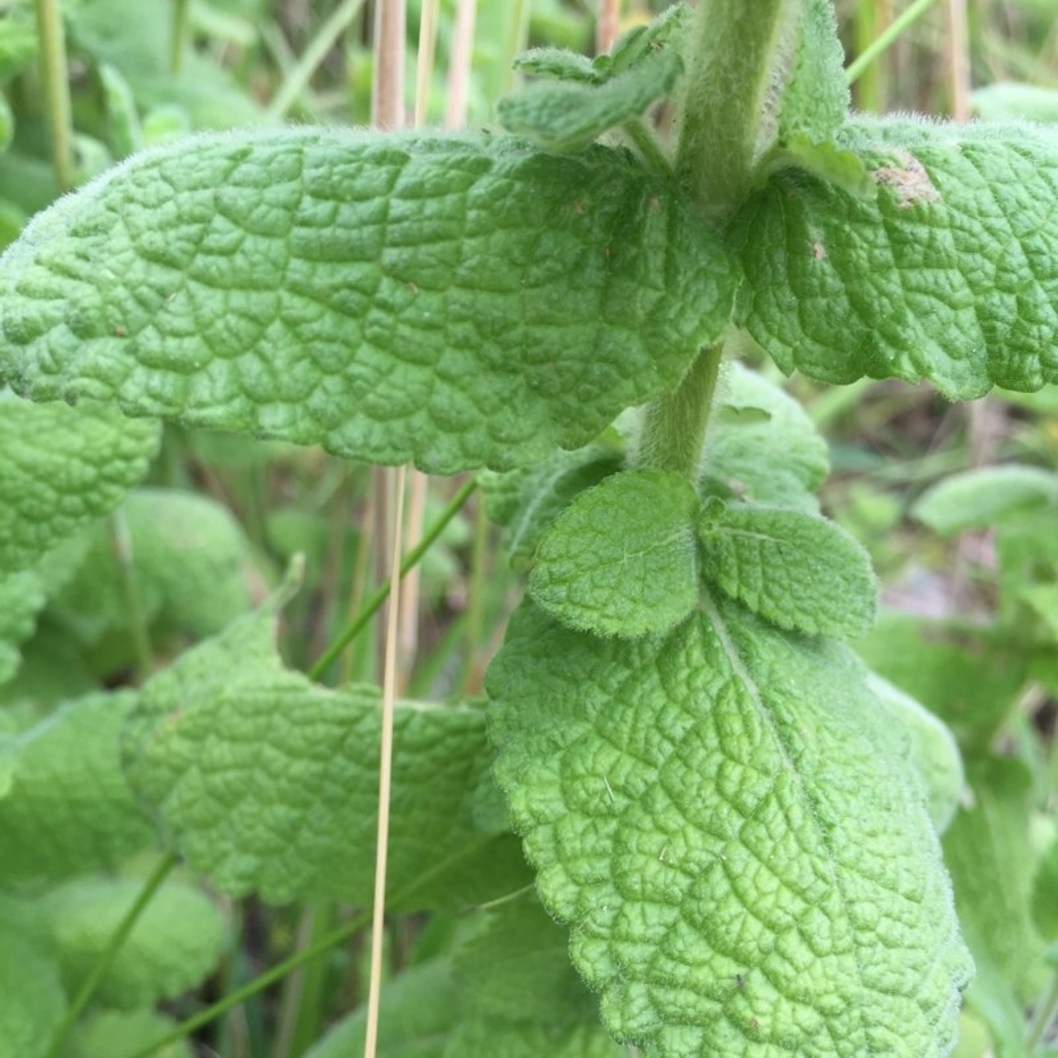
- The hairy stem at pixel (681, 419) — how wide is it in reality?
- Approx. 0.5 cm
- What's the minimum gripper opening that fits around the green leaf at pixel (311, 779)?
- Approx. 1.9 cm
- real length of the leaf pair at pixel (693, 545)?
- Approx. 2.4 cm
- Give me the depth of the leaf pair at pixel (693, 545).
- Approx. 14.9 cm
